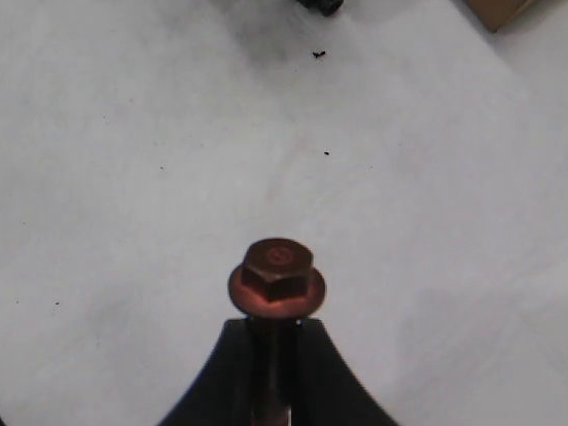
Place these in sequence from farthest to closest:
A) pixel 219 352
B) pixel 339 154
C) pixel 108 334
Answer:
pixel 339 154 → pixel 108 334 → pixel 219 352

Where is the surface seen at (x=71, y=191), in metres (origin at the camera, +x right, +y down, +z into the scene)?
(-0.143, -0.014, 0.336)

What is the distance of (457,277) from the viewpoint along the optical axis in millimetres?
356

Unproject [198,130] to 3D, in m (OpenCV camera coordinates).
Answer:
(-0.061, -0.058, 0.352)

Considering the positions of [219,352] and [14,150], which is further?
[14,150]

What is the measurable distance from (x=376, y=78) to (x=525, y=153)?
0.12 meters

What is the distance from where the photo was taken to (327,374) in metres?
0.09

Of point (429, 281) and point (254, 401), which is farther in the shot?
point (429, 281)

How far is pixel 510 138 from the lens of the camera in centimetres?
37.7

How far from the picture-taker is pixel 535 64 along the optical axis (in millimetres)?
389

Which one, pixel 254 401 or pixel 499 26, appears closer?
pixel 254 401

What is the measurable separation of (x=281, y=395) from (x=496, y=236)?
0.978 feet

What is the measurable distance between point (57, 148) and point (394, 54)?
25.1cm

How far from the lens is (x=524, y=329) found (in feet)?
1.17

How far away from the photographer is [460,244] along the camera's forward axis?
36.0 centimetres

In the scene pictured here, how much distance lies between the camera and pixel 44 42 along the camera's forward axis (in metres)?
0.35

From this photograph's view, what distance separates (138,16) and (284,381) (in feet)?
1.07

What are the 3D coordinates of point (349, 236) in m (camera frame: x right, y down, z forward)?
(0.045, 0.016, 0.352)

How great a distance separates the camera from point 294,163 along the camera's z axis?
356mm

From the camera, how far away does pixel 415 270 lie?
354 mm

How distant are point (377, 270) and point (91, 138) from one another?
0.710 feet

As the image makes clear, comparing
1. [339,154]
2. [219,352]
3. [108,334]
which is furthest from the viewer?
[339,154]
